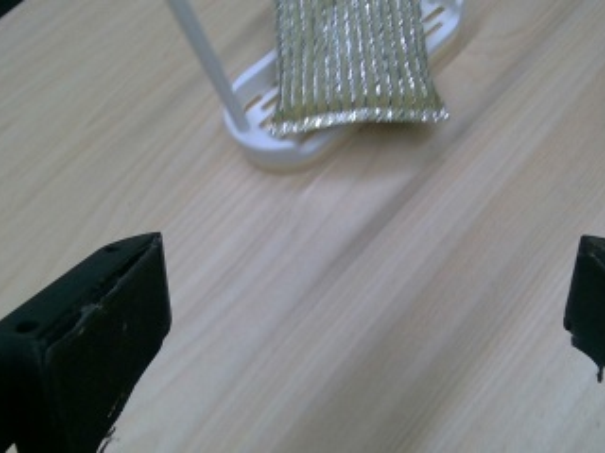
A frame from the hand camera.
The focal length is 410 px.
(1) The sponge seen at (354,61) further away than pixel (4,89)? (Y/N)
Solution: N
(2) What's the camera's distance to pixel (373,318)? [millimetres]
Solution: 200 millimetres
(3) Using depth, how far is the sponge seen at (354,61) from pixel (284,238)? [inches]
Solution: 4.2 inches
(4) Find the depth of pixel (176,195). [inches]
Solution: 10.0 inches
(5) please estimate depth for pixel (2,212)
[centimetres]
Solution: 28.0 centimetres
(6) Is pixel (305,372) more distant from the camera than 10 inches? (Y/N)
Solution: N
